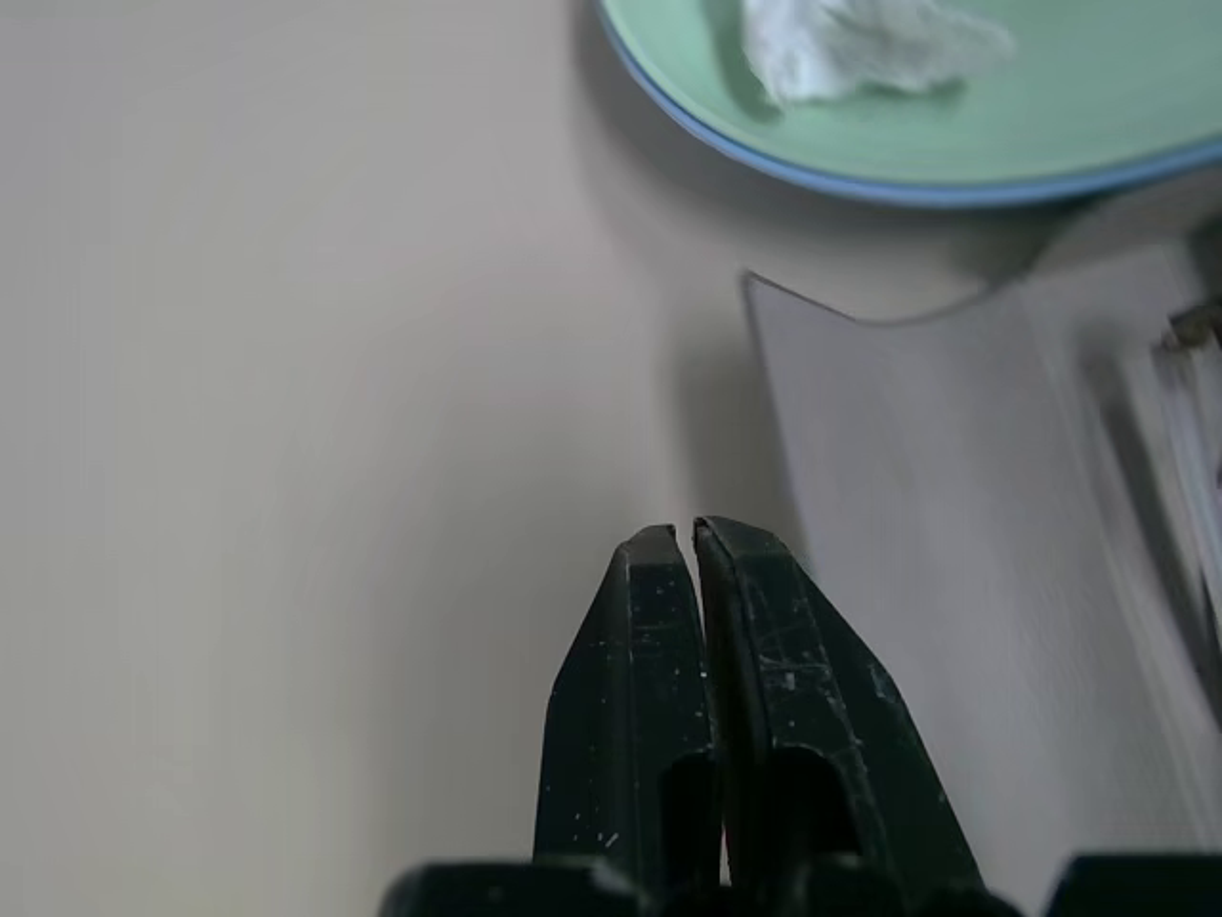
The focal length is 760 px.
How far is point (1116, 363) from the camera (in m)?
0.14
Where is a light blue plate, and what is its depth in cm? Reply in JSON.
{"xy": [898, 188], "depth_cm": 13.9}
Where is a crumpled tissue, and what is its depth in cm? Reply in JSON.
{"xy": [871, 41], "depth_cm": 16.2}
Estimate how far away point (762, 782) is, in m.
0.06
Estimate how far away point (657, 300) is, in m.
0.18
